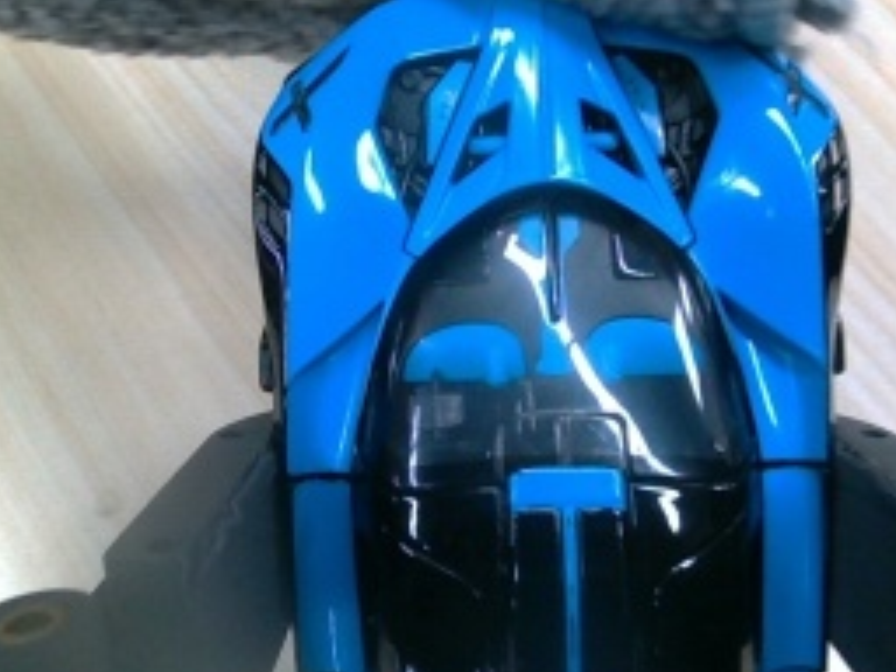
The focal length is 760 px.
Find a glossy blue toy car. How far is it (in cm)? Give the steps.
Position in the image: (551, 180)
Edge pixels: (278, 414), (831, 414)
Span in pixels = 831 - 278 = 553 px
Real span ≈ 5.6 cm
Distance = focal length × real span / span in pixels = 760 × 5.6 / 553 = 7.7 cm
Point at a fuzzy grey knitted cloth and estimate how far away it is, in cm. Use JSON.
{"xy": [204, 33], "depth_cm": 10.7}
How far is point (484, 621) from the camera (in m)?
0.067
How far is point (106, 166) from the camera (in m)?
0.186
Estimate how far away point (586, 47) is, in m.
0.077
